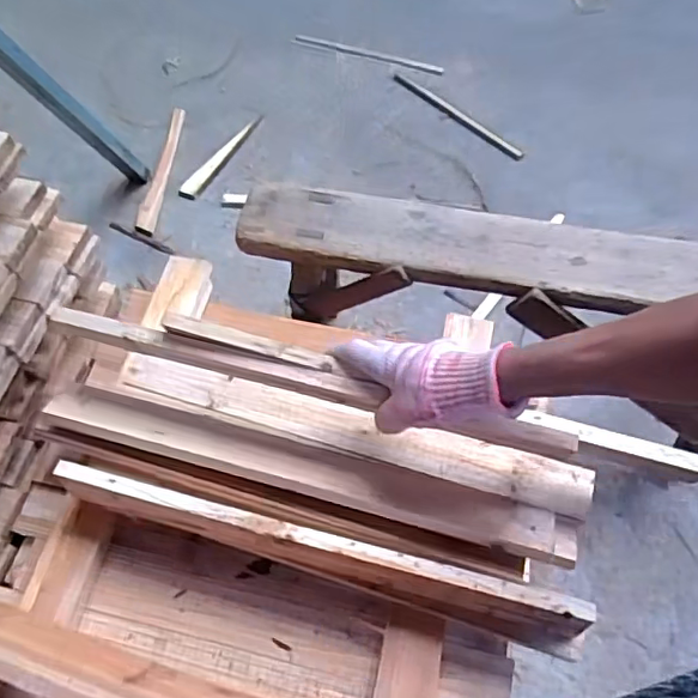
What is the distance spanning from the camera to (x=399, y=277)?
3.550ft

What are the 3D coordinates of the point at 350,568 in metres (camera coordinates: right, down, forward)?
(0.001, 0.193, 0.588)

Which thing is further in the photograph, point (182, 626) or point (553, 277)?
point (553, 277)

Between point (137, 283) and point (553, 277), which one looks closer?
point (553, 277)

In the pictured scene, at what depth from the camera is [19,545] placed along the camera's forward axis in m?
0.693

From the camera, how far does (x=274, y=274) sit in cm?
159.5

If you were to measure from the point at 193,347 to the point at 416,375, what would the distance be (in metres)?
0.211

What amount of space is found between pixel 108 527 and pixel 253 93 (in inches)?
58.32

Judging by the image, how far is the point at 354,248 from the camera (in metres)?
1.084

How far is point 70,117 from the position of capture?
1.440 meters

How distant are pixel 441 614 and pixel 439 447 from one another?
0.516 ft

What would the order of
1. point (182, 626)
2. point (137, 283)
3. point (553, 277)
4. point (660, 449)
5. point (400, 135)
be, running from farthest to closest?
point (400, 135)
point (137, 283)
point (553, 277)
point (182, 626)
point (660, 449)

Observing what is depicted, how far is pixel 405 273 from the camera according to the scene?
1.076 m

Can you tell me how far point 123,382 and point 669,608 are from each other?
1029 millimetres

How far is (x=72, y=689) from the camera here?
0.488m

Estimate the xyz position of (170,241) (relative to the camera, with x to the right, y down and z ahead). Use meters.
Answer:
(-0.439, -0.265, 1.646)

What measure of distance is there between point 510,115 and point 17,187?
140.6 cm

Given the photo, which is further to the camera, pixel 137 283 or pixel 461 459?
pixel 137 283

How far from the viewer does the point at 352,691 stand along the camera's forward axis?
0.603 meters

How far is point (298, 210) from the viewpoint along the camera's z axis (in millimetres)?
1121

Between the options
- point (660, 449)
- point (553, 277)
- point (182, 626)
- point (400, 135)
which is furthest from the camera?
point (400, 135)

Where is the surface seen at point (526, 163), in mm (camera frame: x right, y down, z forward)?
(461, -483, 1741)

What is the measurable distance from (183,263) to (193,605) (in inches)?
15.10
